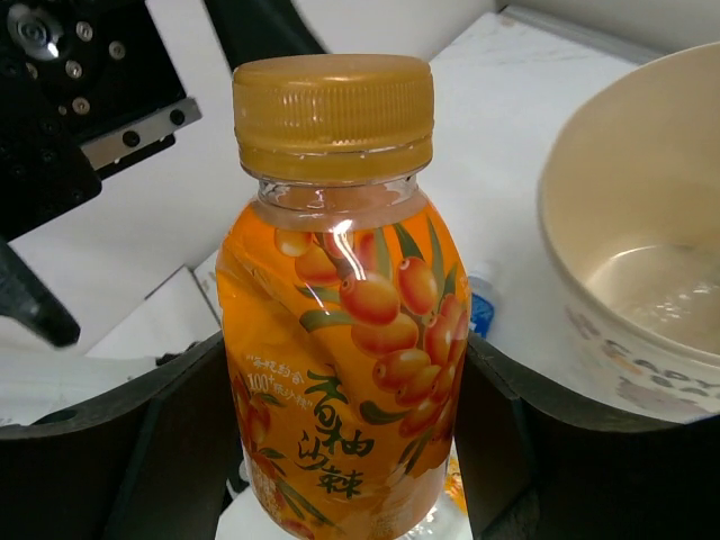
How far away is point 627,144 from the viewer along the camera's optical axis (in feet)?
1.18

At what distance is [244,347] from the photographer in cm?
10.0

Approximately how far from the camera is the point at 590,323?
310 millimetres

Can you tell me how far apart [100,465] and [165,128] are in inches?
5.61

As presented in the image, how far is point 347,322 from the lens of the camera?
8.8 cm

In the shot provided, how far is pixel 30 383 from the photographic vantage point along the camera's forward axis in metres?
0.41

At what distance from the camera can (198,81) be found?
0.61 metres

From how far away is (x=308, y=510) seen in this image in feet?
0.38

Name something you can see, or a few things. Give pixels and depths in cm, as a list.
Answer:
- orange bottle (338, 326): 8.8 cm
- bin (630, 225): 45.4 cm

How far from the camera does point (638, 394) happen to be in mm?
362

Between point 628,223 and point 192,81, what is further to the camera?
point 192,81

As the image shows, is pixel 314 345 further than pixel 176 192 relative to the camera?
No

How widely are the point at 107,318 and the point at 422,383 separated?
80.4cm

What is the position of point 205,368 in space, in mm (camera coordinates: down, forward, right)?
(23, 106, -38)

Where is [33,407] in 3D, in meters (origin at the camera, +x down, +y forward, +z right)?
(0.124, 0.404, -0.303)

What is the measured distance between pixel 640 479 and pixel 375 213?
6.2 centimetres

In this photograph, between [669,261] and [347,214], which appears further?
[669,261]

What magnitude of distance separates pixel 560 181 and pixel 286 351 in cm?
29.8
